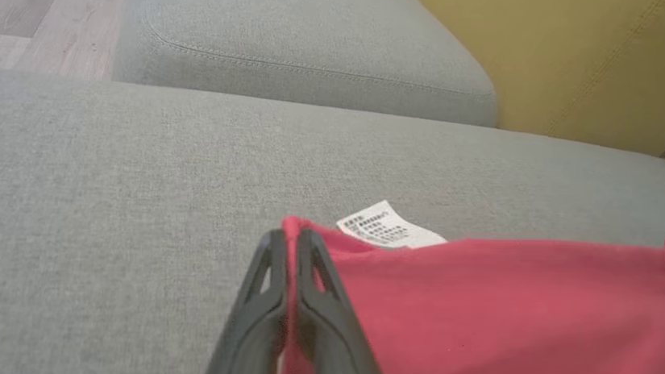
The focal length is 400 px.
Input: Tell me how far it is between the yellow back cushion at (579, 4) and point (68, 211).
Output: Around 691 mm
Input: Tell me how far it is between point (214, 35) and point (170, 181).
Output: Around 302 mm
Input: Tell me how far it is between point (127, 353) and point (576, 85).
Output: Around 673 mm
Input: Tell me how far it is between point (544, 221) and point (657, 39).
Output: Around 419 mm
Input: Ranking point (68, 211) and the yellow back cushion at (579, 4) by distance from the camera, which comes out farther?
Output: The yellow back cushion at (579, 4)
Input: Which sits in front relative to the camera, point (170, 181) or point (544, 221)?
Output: Point (170, 181)
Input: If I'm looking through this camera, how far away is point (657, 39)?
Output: Around 549 mm
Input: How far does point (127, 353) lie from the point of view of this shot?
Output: Around 146 mm
